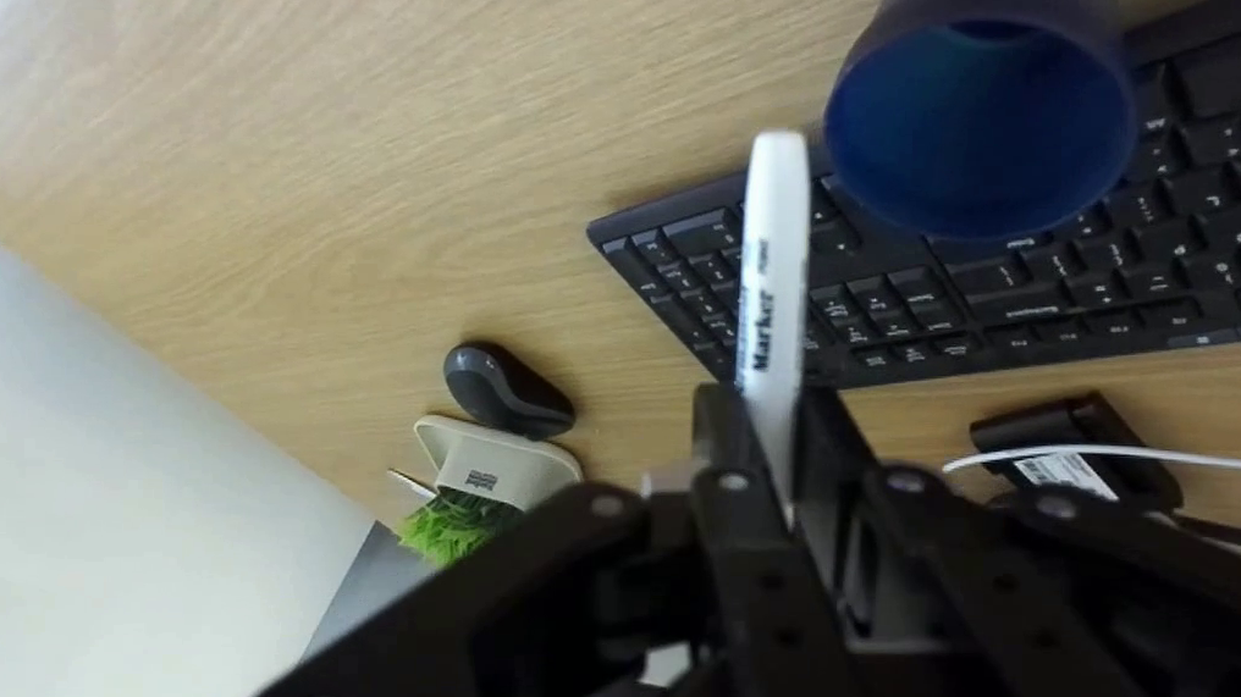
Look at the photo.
the cup camera distance (cm)	26
the black mouse width across (cm)	5
real length of the black mouse (cm)	9
far object the black keyboard located at (x=1233, y=248) vs the black mouse	black mouse
